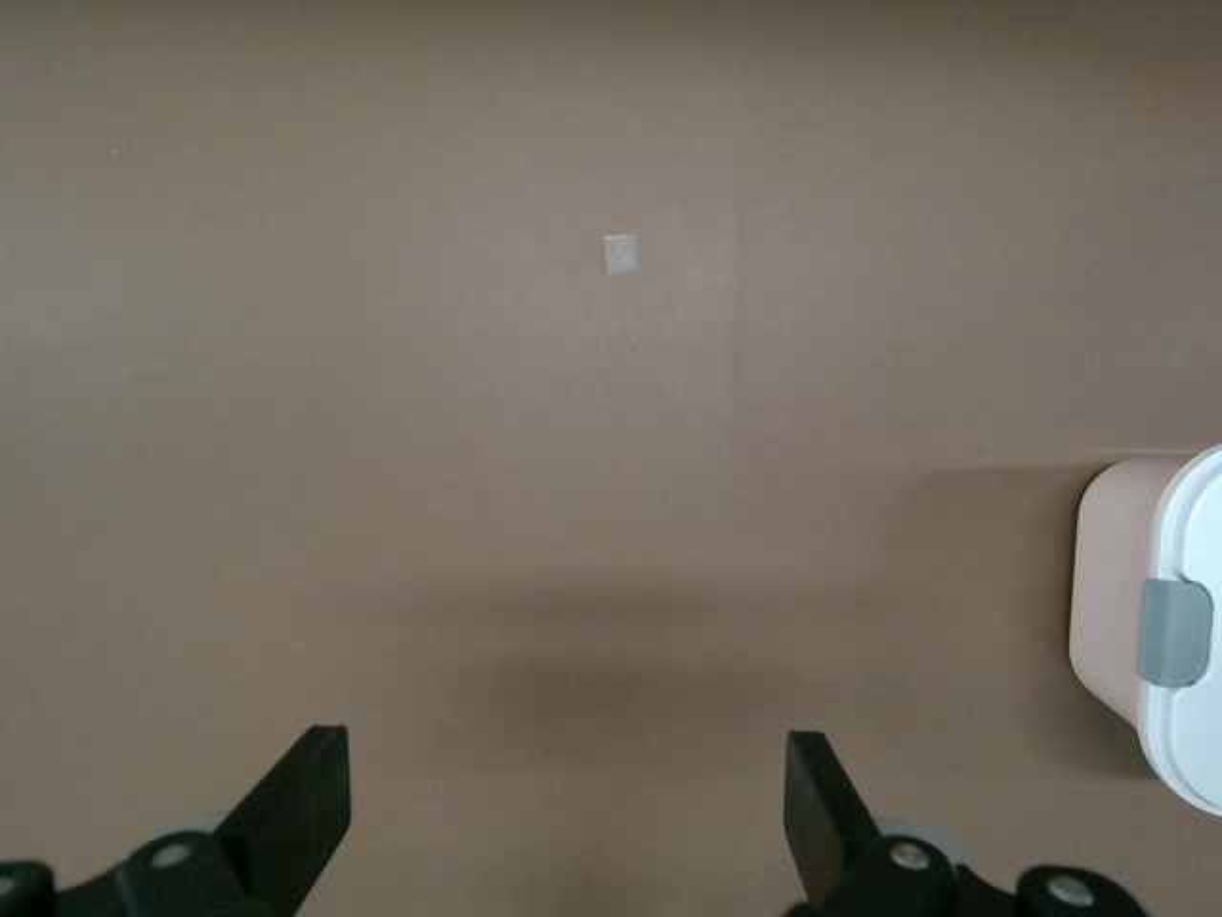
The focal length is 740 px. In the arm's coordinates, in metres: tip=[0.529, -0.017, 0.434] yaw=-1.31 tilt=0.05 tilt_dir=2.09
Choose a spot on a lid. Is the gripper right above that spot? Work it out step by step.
Lid: pixel (1180, 640)
Spot straight below the gripper: (629, 494)
Gap right in the picture ≈ 0.331 m
Gap up in the picture ≈ -0.074 m
Picture right, in the arm's axes = (cos(yaw), sin(yaw)) = (cos(-1.31), sin(-1.31)) = (0.258, -0.966)
Picture up, in the arm's axes = (-sin(yaw), cos(yaw)) = (0.966, 0.258)
Move = gap right × picture right + gap up × picture up = 0.331 × (0.258, -0.966) + (-0.074) × (0.966, 0.258) = (0.014, -0.339) m
Goal = tip + move = (0.529, -0.017) + (0.014, -0.339) = (0.543, -0.356) m
Length of the move = √(0.014² + (-0.339)²) = 0.339 m
Lined up (within 0.02 m)? 0.339 ≥ 0.02, so no
